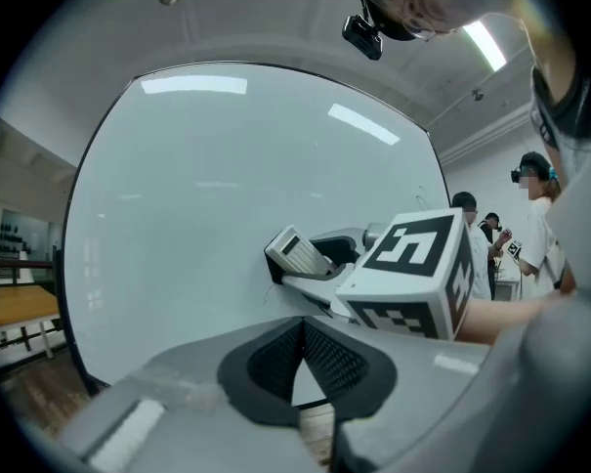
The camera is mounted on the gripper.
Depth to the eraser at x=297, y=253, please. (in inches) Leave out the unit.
7.8

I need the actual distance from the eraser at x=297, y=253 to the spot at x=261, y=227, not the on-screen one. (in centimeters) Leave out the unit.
7.3

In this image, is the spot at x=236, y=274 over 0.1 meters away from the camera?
yes

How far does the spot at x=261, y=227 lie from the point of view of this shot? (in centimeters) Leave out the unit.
22.7

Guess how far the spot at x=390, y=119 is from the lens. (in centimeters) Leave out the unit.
36.7

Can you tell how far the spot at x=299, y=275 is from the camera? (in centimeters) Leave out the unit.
18.1

